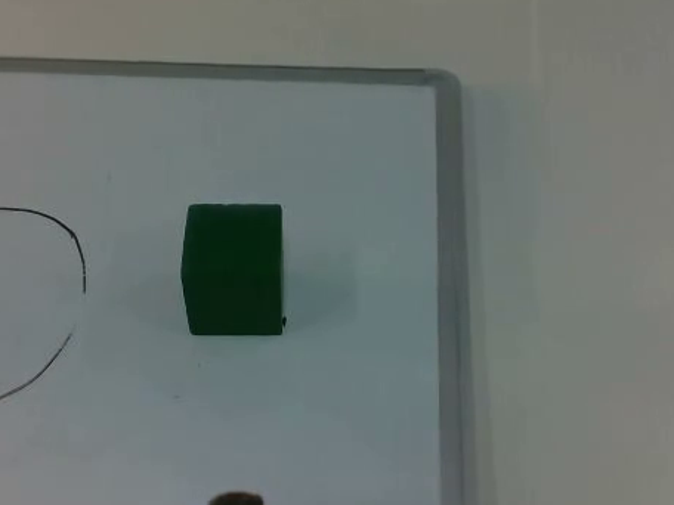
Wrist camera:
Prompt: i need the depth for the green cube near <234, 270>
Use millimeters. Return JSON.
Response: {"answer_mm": 430}

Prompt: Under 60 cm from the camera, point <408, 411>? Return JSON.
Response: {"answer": true}

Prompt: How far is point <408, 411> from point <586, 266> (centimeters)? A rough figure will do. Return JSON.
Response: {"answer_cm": 14}

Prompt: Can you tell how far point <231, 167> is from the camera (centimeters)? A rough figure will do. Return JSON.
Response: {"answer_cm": 56}

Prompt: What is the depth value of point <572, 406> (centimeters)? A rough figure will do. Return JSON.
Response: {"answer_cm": 44}

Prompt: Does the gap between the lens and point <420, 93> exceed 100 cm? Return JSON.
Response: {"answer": false}

